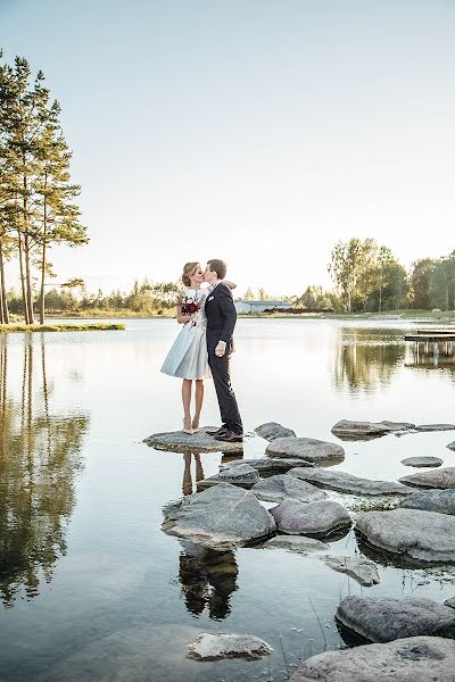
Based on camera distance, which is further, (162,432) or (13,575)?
(162,432)

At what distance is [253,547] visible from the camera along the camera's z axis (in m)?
4.88

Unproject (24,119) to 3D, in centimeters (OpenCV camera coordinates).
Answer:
(-1369, -1491, 4803)

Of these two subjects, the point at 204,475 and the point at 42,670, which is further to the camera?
the point at 204,475

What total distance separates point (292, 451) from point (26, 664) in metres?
5.12

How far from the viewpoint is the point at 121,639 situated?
345 cm

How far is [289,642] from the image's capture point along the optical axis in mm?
3439

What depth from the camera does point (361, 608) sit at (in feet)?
11.9

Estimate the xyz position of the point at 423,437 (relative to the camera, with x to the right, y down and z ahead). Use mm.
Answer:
(2584, 1266, 9383)

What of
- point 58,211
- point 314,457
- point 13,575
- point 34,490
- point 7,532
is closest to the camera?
point 13,575

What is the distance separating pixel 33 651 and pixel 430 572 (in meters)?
2.45

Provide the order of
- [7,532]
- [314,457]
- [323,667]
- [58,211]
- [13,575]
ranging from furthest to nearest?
[58,211], [314,457], [7,532], [13,575], [323,667]

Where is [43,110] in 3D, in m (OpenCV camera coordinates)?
(-12.58, -15.77, 48.78)

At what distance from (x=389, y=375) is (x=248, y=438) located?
377 inches

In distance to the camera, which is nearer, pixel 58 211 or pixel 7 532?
pixel 7 532

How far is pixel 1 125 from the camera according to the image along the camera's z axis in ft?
155

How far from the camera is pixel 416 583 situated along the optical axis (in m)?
4.23

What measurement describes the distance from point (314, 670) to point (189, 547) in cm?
185

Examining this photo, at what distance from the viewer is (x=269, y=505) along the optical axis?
5.91m

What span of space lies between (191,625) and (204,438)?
525 centimetres

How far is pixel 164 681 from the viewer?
309cm

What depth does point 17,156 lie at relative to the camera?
48.1 metres

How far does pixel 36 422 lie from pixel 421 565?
6885 millimetres
